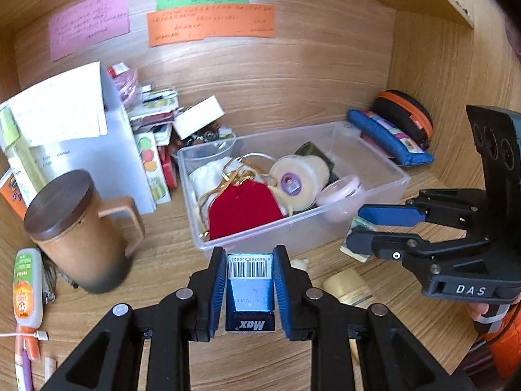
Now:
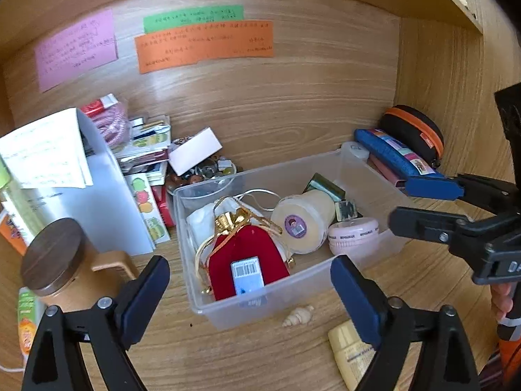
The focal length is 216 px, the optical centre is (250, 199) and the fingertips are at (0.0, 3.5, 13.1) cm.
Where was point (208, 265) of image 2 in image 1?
[210, 210]
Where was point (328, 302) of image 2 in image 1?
[323, 256]
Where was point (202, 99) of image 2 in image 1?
[206, 72]
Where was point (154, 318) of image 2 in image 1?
[153, 271]
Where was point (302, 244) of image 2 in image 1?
[296, 201]
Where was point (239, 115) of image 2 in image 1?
[240, 89]
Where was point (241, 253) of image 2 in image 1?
[241, 202]
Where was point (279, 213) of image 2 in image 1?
[277, 171]
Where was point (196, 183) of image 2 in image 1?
[200, 144]
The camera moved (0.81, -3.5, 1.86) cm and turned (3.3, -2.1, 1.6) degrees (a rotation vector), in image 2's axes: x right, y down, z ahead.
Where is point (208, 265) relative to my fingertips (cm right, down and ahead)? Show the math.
Match in image 1: (210, 210)
Lens distortion: small
Corrected for the turn = (210, 210) rotated by (-3.3, 2.1, -1.6) degrees = (218, 223)
Parallax in y = 223 - 265 = -42 px
Pixels from centre = 223 - 199 = 24 px
Depth = (focal length * move down - pixels from centre * move ahead) / parallax = (216 * (-3.5) - 24 * 1.86) / (-42) = (-756 - 44.64) / (-42) = -800.64 / (-42) = 19.1 cm
Right of the camera: about -3.9 cm
Down from the camera: about 6.1 cm
From the fingertips = (right, down, depth) - fingertips = (-3.9, 6.1, 19.1) - (0.0, 3.5, 13.1) = (-3.9, 2.6, 6.0) cm
Would closing now pinch that exact spot? no
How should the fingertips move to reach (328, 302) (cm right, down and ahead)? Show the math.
Match in image 1: (323, 256)
Lens distortion: too large to triangulate
Estimated depth: about 20.5 cm
Right of the camera: about 8.5 cm
Down from the camera: about 11.2 cm
From the fingertips = (right, down, depth) - fingertips = (8.5, 11.2, 20.5) - (0.0, 3.5, 13.1) = (8.5, 7.7, 7.4) cm
Would closing now pinch that exact spot? no
